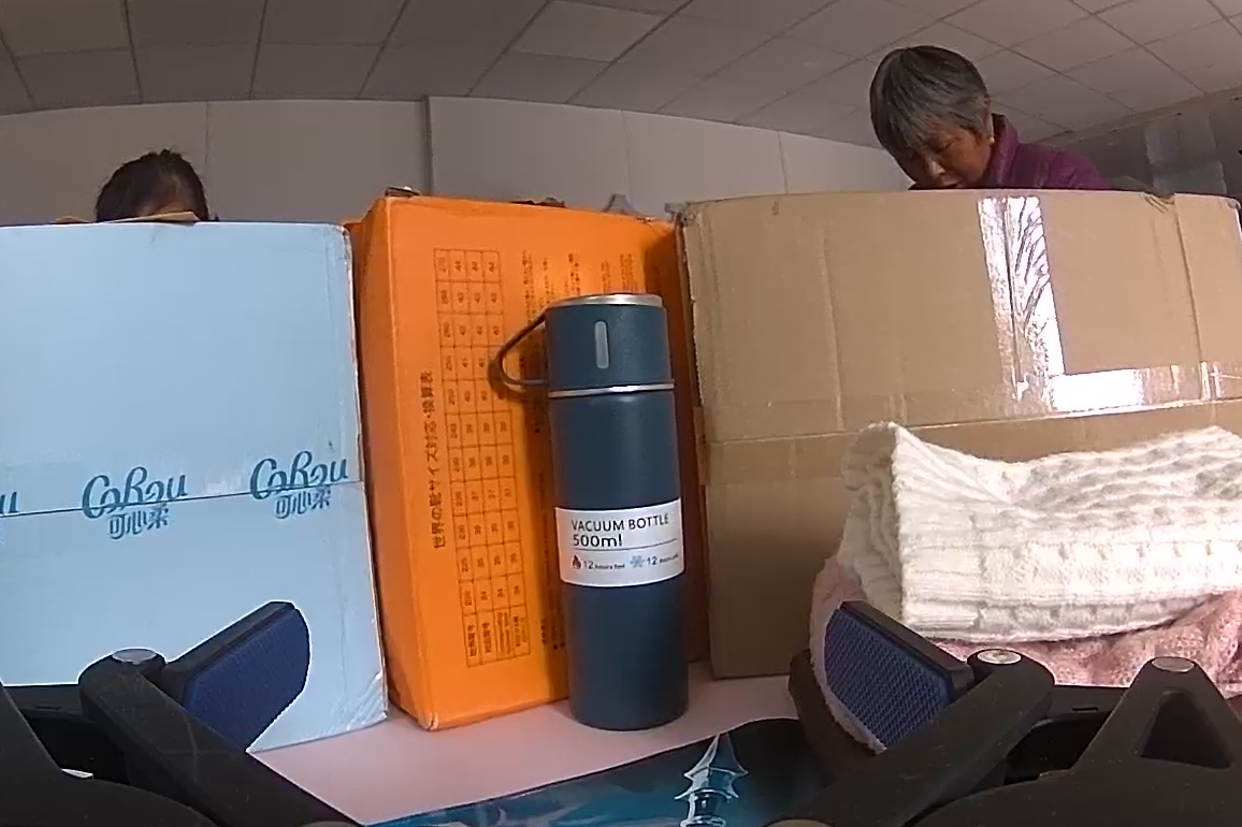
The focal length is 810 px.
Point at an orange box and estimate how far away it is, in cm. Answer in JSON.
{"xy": [460, 453], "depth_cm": 43.0}
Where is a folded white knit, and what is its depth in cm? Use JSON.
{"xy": [1103, 528], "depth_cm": 23.8}
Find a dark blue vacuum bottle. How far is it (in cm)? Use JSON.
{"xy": [620, 508], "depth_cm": 40.0}
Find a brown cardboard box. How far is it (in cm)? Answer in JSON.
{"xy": [911, 302], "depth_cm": 44.0}
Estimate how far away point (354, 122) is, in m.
4.05
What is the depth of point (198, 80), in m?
3.51
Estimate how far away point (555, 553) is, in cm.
45.7
